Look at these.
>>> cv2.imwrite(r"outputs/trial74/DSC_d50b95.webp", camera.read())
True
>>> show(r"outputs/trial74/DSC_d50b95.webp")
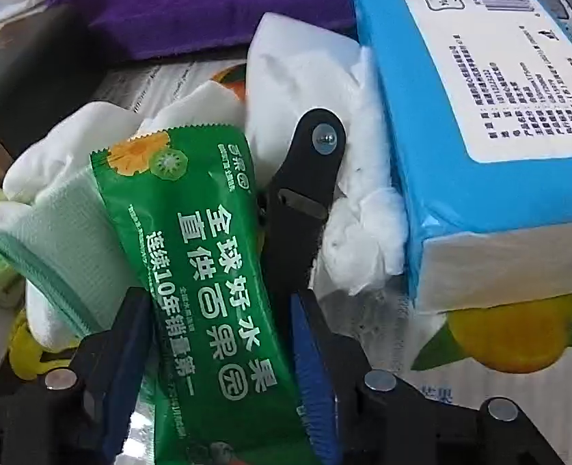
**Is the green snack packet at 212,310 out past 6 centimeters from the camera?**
Yes.

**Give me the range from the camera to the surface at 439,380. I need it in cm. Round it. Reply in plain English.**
I'd say 13 centimeters.

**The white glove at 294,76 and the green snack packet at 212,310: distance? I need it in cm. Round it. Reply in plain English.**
Estimated: 9 centimeters.

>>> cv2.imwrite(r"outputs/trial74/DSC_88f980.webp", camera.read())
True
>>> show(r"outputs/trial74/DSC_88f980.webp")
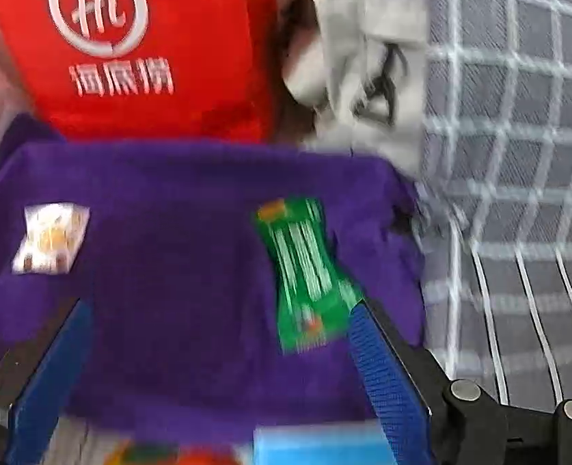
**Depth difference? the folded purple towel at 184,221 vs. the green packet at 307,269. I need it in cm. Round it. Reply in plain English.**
Depth difference is 4 centimeters.

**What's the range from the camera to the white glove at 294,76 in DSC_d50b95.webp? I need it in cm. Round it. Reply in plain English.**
Maybe 15 centimeters.

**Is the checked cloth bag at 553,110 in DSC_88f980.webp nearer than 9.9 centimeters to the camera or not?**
No.

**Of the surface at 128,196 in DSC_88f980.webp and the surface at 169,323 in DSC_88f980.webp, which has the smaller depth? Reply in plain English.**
the surface at 169,323 in DSC_88f980.webp

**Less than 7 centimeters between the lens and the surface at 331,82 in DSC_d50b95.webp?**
No.

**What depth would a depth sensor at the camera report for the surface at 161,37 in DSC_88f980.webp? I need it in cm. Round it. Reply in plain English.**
Somewhere near 27 centimeters.

